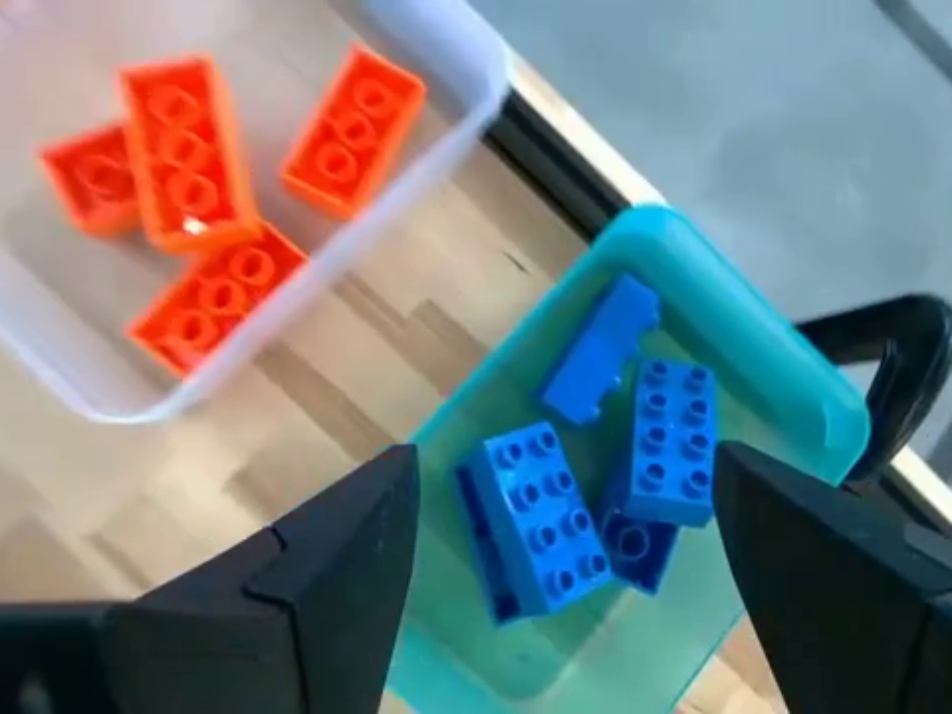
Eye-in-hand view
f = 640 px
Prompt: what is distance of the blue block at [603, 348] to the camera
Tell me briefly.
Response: The camera is 25.9 centimeters from the blue block at [603, 348].

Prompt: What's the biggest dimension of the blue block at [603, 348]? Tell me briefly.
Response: I'd put the blue block at [603, 348] at 6.4 centimeters.

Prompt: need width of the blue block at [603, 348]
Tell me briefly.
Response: roughly 2.3 centimeters

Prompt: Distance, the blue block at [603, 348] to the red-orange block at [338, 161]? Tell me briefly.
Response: About 13.2 centimeters apart.

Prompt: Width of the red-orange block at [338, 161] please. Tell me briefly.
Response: I'd estimate 3.6 centimeters.

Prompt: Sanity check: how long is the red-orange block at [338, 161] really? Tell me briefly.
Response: I'd put the red-orange block at [338, 161] at 6.9 centimeters.

